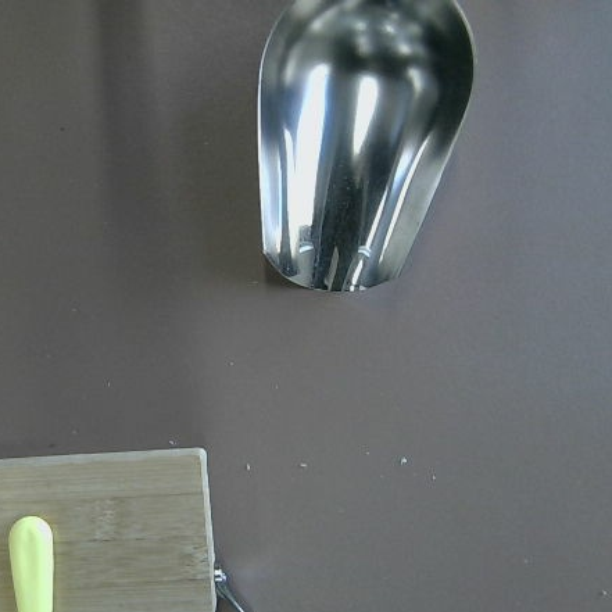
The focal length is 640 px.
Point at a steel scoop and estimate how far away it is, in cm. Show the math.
Position in the image: (367, 79)
Opposite edges: (258, 145), (453, 145)
Apparent size = 453 - 258 = 195 px
Actual size ~ 9.0 cm
Distance from the camera = focal length * actual size / apparent size = 640 * 9.0 / 195 = 29.5 cm
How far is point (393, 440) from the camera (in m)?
0.33
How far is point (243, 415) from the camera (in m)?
0.34
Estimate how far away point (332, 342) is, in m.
0.34
